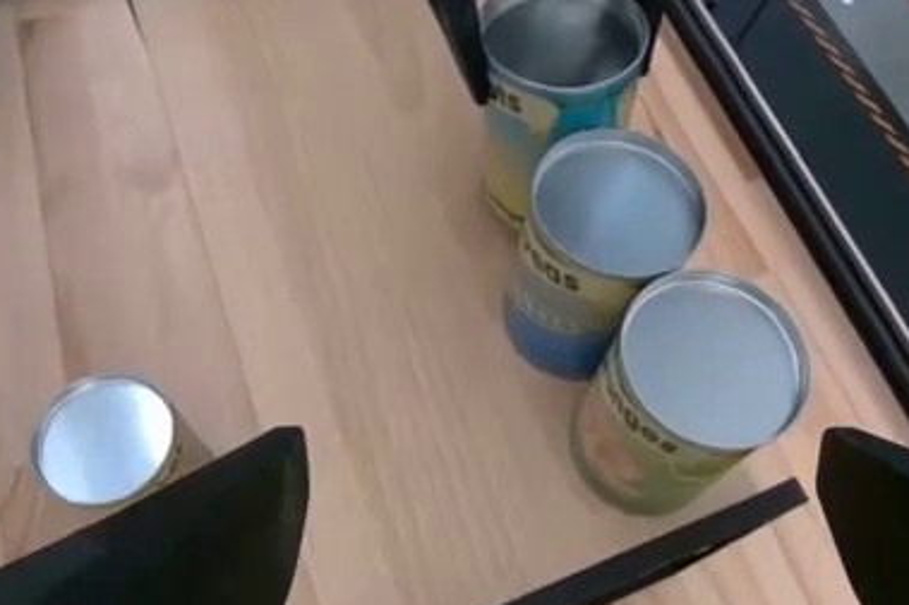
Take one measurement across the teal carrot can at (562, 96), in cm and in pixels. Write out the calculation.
Physical size ≈ 5.8 cm
Endpoints: (490, 99), (634, 95)
Apparent size = √((634 − 490)² + (99 − 95)²) = 144 px
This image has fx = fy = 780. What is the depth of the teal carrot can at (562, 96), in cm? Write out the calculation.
Depth = focal length × physical size / apparent size = 780 × 5.8 / 144 = 31.4 cm
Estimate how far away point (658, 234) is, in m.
0.294
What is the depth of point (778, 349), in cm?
27.6
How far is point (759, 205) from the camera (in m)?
0.605
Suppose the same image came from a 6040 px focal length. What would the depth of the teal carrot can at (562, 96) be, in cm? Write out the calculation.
Depth = focal length × physical size / apparent size = 6040 × 5.8 / 144 = 243.3 cm
